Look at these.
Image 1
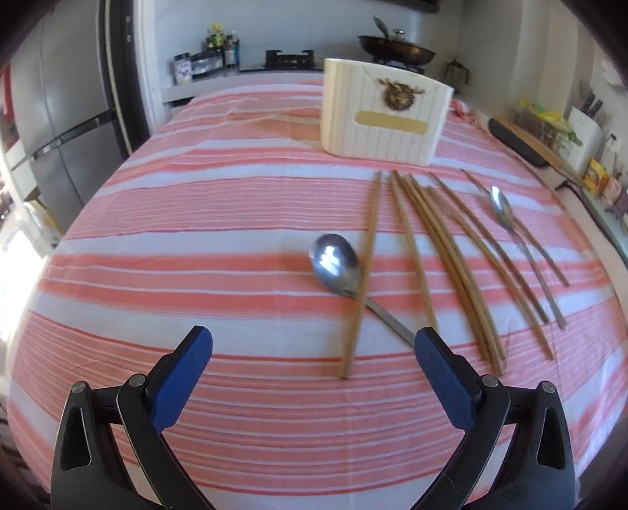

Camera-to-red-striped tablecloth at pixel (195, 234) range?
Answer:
19.4 cm
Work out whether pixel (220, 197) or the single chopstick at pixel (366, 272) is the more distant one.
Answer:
pixel (220, 197)
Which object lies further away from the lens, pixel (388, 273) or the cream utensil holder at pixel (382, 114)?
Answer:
the cream utensil holder at pixel (382, 114)
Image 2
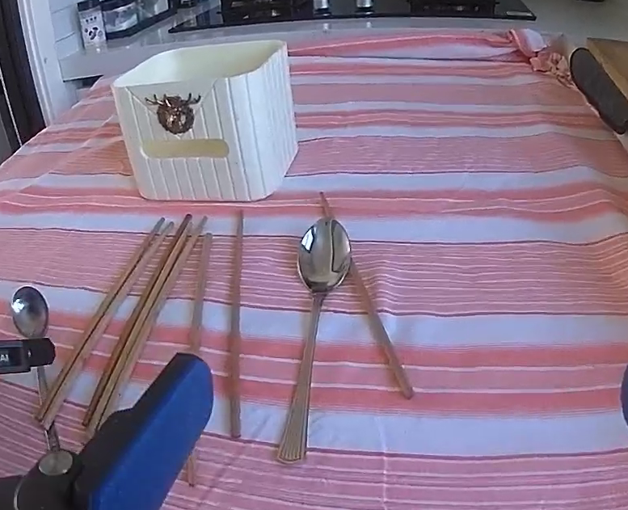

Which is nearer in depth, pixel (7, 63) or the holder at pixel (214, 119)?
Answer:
the holder at pixel (214, 119)
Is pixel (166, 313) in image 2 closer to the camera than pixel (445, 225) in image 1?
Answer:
nope
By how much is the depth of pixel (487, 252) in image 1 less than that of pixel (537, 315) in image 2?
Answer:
11.6 cm
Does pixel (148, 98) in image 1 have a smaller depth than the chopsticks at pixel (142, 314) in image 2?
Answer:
nope
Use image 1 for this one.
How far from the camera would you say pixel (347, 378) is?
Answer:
12.7 cm
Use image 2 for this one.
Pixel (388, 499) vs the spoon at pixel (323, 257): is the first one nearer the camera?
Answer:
yep
